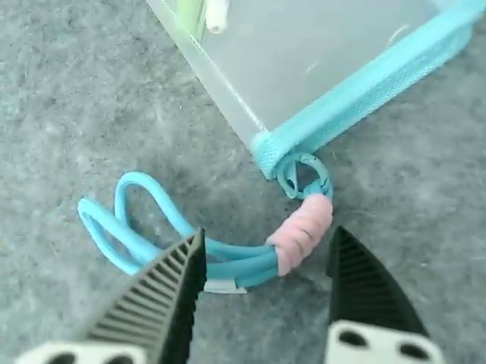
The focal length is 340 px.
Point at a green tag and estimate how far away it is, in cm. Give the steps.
Location: (190, 15)
Edge pixels: (179, 20), (204, 20)
Size in the image = 204 − 179 = 25 px
Physical size ≈ 1.4 cm
Depth = focal length × physical size / size in the image = 340 × 1.4 / 25 = 19.0 cm
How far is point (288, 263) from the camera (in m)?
0.13
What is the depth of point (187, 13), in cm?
19.3
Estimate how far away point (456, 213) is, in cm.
14.0
